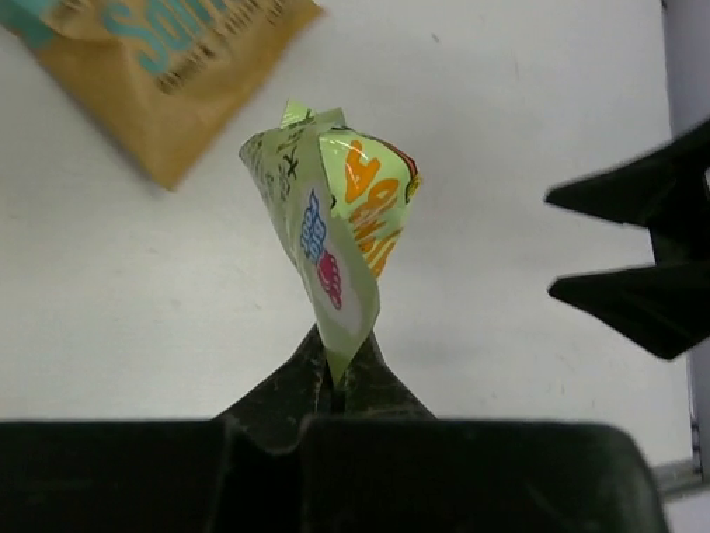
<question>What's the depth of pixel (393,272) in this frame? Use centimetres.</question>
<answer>Approx. 52.5cm.</answer>
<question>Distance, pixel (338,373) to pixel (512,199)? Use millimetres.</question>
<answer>Approx. 536mm.</answer>
